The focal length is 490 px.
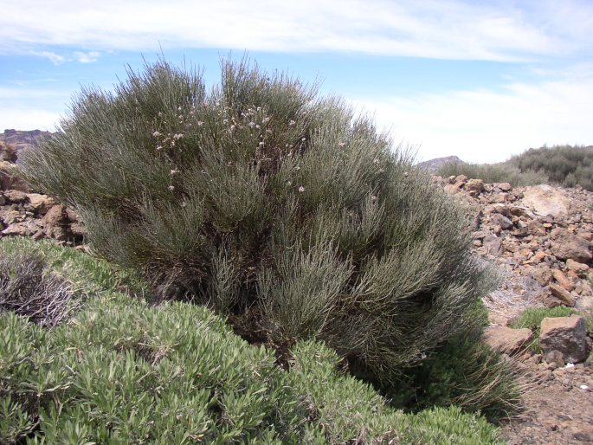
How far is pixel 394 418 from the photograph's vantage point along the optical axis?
8.74 feet

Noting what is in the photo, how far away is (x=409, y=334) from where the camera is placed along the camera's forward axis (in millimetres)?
4188

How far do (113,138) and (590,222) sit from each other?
10443 mm

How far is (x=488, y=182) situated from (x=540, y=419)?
31.2 feet

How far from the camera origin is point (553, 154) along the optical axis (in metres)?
19.1

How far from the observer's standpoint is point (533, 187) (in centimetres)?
1198

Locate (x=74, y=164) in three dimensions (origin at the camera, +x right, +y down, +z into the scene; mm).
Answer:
(-2170, -564, 4832)

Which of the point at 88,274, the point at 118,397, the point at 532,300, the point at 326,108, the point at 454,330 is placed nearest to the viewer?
the point at 118,397

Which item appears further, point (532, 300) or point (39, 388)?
point (532, 300)

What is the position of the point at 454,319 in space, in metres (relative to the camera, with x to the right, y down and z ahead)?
(1.40, 0.86, 4.39)

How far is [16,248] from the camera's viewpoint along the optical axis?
12.2 ft

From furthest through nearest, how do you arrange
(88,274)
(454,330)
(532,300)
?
(532,300) → (454,330) → (88,274)

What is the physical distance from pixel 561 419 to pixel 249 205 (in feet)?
11.6

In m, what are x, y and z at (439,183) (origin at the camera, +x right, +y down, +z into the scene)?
(1.54, -0.41, 5.31)

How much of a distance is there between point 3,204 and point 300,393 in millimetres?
4536

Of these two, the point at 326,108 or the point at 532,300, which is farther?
the point at 532,300

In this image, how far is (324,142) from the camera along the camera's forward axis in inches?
177

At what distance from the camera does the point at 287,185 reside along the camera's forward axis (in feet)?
13.8

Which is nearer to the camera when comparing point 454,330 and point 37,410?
point 37,410

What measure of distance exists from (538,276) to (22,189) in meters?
7.97

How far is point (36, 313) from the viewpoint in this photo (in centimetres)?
338

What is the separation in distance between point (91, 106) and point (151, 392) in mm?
4174

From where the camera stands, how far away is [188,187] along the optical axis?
13.6ft
